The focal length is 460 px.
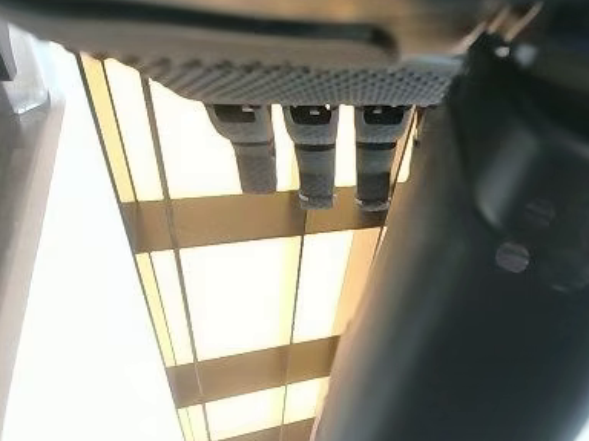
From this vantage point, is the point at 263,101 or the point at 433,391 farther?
the point at 263,101

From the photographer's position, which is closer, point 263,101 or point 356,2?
point 356,2

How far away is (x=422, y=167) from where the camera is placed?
59 mm

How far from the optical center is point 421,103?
8.1 centimetres

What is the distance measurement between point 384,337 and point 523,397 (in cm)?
2.0

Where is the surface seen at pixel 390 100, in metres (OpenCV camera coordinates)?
(0.017, -0.021, 0.080)

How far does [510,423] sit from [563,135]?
0.127ft

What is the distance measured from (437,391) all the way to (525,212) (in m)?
0.027

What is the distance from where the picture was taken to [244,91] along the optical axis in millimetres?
79

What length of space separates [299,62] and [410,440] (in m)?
0.055

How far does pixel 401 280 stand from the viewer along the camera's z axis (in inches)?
2.40

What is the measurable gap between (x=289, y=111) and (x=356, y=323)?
0.061 metres

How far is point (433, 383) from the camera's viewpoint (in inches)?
2.36

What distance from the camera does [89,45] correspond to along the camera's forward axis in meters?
0.062

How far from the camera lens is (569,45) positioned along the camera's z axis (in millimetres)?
48

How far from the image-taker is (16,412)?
33.4 centimetres

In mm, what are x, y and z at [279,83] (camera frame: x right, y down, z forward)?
(-2, -21, 75)

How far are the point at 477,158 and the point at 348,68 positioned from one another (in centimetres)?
2.4

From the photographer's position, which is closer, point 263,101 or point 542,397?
point 542,397

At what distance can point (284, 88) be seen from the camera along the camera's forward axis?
0.077 meters

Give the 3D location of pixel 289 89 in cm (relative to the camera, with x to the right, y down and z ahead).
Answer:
(-0.1, -2.1, 7.8)
